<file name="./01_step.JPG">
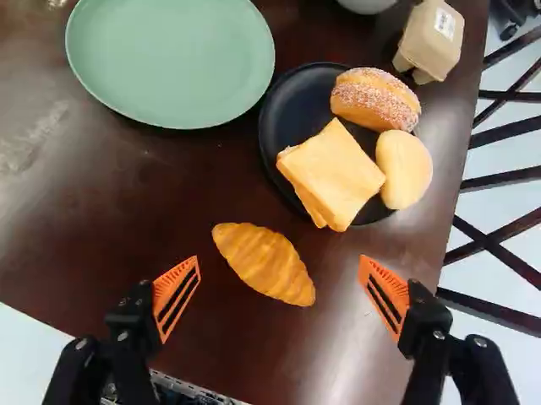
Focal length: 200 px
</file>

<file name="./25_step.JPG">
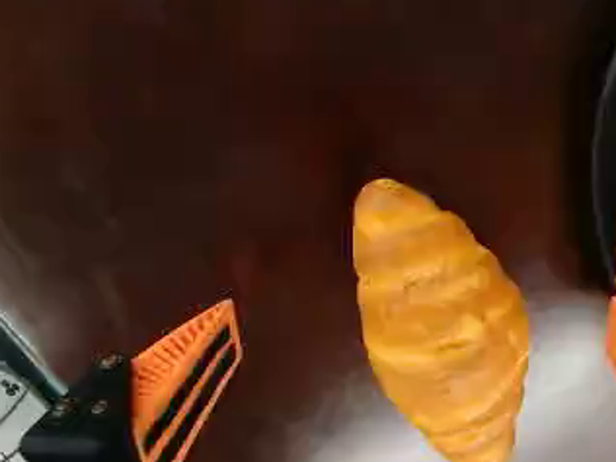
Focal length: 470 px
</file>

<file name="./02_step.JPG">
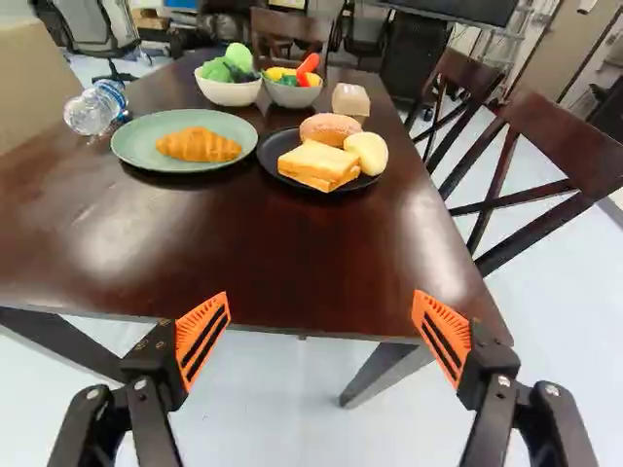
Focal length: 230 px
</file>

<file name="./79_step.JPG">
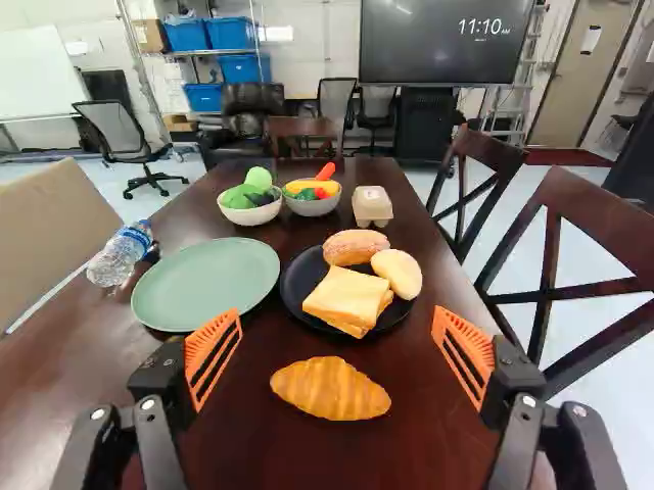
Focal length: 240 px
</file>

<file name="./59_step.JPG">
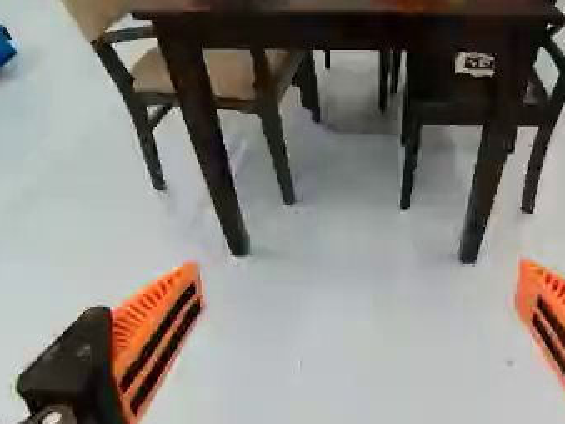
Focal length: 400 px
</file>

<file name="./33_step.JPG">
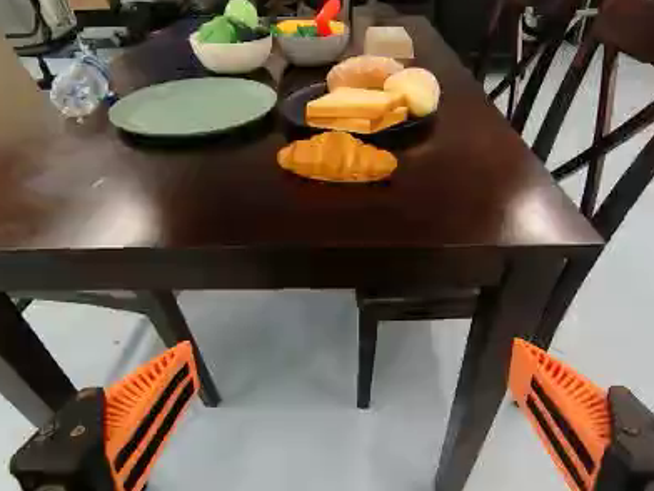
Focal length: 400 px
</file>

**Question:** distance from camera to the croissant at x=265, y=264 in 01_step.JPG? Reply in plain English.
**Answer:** Somewhere near 21.2 centimetres.

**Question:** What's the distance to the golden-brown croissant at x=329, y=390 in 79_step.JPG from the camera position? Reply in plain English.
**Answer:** It's about 26.9 centimetres away.

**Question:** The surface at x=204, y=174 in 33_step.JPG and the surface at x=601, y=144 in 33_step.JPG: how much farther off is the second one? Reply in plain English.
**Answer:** About 20.5 centimetres.

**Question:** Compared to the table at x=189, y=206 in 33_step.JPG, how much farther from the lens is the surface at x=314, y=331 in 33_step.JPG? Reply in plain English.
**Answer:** The surface at x=314, y=331 in 33_step.JPG is 71.4 centimetres farther back.

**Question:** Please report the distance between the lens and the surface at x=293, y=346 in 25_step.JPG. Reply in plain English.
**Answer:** 22.3 centimetres or so.

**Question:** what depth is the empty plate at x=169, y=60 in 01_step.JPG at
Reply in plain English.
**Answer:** I'd say 25.6 centimetres.

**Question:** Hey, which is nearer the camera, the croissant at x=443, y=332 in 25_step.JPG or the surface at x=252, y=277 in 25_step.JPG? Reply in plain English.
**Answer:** The croissant at x=443, y=332 in 25_step.JPG is the nearer one.

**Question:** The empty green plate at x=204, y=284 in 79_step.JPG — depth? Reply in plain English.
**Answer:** It's 45.0 centimetres away.

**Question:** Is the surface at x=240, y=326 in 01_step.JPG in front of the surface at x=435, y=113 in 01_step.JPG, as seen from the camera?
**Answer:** yes

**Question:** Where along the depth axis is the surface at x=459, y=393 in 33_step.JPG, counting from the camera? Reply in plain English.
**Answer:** Around 60.7 centimetres.

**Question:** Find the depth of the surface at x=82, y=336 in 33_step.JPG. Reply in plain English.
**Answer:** Maybe 120.1 centimetres.

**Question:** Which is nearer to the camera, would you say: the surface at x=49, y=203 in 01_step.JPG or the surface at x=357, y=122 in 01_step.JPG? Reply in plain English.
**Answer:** The surface at x=49, y=203 in 01_step.JPG, it seems.

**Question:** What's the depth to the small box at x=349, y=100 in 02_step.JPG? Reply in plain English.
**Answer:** The small box at x=349, y=100 in 02_step.JPG sits about 58.0 centimetres away.

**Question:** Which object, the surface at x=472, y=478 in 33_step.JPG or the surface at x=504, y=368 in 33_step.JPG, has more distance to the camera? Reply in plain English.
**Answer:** I think the surface at x=472, y=478 in 33_step.JPG.

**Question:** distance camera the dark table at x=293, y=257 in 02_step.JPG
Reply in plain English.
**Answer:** The camera is 30.4 centimetres from the dark table at x=293, y=257 in 02_step.JPG.

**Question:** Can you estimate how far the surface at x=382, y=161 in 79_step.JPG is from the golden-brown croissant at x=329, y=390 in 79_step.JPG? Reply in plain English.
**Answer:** I get 101.4 centimetres.

